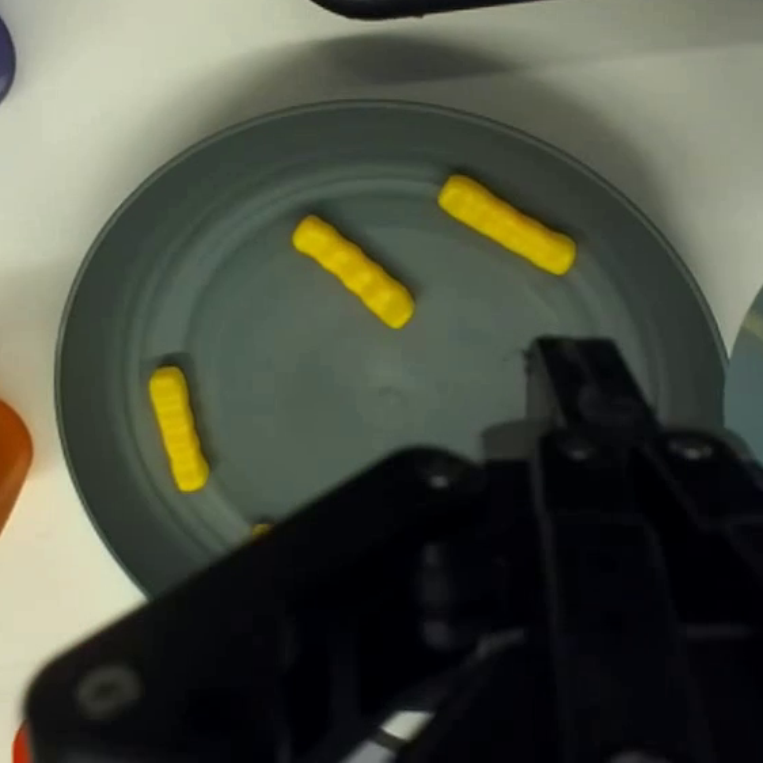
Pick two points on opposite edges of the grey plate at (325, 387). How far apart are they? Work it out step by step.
Actual size ≈ 23.2 cm
Edges: (59, 400), (649, 223)
Apparent size = √((649 − 59)² + (400 − 223)²) = 616 px
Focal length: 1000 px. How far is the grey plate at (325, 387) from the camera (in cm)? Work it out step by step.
Depth = focal length × actual size / apparent size = 1000 × 23.2 / 616 = 37.7 cm
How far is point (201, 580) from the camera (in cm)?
10.2
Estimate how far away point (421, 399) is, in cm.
39.3
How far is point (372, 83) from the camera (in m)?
0.36
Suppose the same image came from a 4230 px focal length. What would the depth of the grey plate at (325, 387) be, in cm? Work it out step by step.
Depth = focal length × actual size / apparent size = 4230 × 23.2 / 616 = 159.3 cm
